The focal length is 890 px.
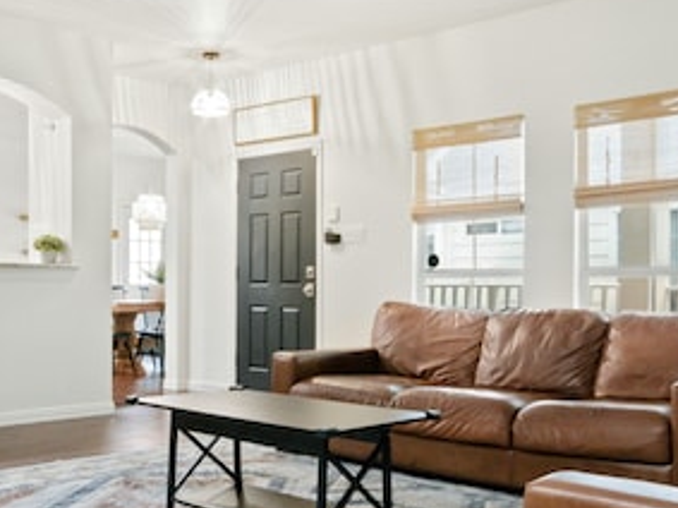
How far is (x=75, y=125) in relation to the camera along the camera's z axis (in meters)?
6.35

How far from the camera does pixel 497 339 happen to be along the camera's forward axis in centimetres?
504

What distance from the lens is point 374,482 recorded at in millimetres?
4342

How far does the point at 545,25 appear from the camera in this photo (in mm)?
5725

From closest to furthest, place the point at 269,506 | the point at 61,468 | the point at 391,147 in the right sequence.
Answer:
the point at 269,506
the point at 61,468
the point at 391,147

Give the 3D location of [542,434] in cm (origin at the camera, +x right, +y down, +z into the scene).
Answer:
(90, 80, 404)

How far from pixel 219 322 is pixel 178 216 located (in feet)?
3.40

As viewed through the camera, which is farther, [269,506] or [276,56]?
[276,56]

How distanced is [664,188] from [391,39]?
2.23 metres

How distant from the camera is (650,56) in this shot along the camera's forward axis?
5.31 metres

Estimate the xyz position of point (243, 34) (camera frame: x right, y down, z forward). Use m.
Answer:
(-0.69, -1.55, 6.23)

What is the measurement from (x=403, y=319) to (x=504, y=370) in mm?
825

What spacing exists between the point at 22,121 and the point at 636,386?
25.6 ft

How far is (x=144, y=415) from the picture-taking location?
628cm

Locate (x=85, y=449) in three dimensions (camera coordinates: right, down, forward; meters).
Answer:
(-1.45, 1.11, 4.96)

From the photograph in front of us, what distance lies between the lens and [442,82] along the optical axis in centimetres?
623

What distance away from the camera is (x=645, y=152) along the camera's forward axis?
5316 millimetres

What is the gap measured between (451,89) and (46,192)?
3.08m

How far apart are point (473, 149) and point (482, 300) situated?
1.02 meters

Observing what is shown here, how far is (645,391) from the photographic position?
4.42 m

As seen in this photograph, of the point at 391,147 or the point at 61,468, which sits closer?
the point at 61,468

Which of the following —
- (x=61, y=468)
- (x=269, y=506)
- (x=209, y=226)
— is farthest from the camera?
(x=209, y=226)
